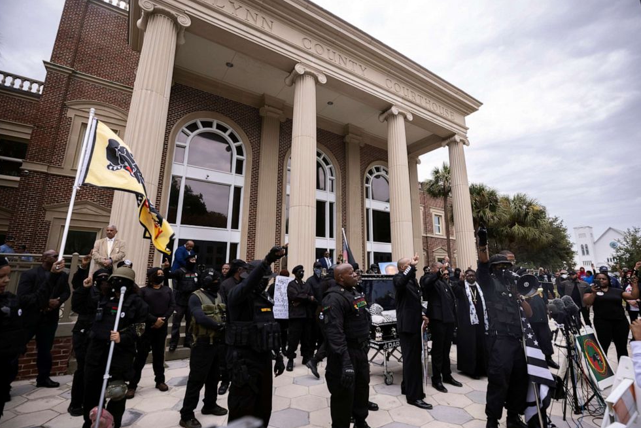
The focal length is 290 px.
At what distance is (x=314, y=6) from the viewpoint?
34.1 ft

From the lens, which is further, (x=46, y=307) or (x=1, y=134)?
(x=1, y=134)

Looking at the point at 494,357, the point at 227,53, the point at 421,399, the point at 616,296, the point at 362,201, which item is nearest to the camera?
the point at 494,357

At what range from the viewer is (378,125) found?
15600 mm

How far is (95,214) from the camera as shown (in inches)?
434

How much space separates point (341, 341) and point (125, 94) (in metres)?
14.2

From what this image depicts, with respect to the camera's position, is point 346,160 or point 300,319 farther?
point 346,160

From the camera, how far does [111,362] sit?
3.20m

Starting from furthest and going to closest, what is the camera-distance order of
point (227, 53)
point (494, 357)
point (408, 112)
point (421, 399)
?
point (408, 112) > point (227, 53) > point (421, 399) > point (494, 357)

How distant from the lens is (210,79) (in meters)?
12.0

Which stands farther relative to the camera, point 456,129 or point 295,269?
point 456,129

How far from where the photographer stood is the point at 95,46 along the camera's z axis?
491 inches

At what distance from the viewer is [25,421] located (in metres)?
3.72

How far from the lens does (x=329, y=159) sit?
1519 cm

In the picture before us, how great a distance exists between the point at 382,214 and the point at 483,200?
34.6ft

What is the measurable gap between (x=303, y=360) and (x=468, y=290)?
3.86 metres

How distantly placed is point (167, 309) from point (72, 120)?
11.0 metres

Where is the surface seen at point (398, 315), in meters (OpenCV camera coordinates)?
(1.25, 1.61, 4.60)

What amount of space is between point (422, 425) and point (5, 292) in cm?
508

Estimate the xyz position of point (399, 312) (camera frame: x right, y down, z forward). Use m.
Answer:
(1.26, 1.56, 4.59)

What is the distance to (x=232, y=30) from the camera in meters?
9.11

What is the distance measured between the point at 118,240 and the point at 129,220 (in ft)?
2.48

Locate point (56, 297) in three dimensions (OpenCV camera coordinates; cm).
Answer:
(-439, 139, 485)
